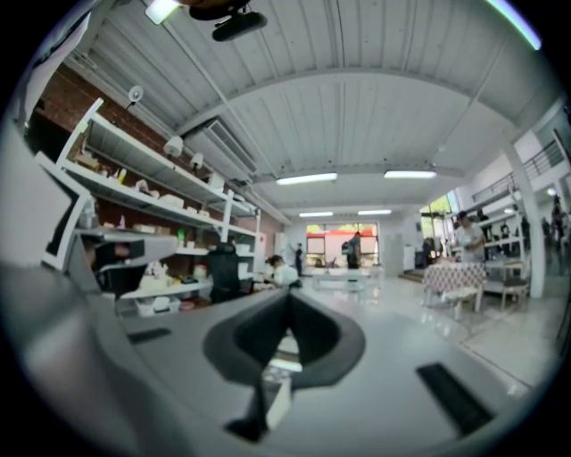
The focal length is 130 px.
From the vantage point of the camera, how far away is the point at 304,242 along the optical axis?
6.105 meters

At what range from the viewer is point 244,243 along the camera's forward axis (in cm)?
301.7

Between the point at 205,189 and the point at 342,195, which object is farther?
the point at 342,195

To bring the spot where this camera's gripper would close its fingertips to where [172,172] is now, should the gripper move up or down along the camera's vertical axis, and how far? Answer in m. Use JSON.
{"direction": "up", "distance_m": 0.645}

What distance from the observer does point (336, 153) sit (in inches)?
93.08

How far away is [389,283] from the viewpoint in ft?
12.837

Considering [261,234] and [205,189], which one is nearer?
[205,189]

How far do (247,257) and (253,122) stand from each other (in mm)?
2570

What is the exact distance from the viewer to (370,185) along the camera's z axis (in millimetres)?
3317

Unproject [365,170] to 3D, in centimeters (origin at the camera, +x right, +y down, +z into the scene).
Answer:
(166.2, -116.7, 255.5)

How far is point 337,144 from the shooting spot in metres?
2.124

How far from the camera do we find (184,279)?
1.309 m

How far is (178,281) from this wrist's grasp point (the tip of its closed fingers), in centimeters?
180.9

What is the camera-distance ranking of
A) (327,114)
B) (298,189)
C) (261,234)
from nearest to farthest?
(327,114) → (261,234) → (298,189)

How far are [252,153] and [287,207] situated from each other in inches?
109.74

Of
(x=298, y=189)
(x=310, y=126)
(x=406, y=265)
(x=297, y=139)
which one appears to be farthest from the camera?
(x=406, y=265)

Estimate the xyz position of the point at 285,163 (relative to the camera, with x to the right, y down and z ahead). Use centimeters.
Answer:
(-7.5, -133.0, 276.6)

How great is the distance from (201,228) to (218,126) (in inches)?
64.97

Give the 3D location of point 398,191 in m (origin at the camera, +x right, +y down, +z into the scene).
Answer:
(3.418, -1.040, 3.423)

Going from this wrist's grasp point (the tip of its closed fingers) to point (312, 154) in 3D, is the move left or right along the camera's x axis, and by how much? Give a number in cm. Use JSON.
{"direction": "right", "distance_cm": 48.7}

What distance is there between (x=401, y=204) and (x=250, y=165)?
16.071 ft

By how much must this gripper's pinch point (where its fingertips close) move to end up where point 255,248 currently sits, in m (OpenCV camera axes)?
(-0.723, 0.475, 2.793)

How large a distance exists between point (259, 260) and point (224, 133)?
2.617 m

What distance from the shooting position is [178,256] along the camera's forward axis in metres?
1.733

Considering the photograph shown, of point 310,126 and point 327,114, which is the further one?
point 310,126

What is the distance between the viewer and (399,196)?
3767mm

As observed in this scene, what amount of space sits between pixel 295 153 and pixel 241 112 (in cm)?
123.8
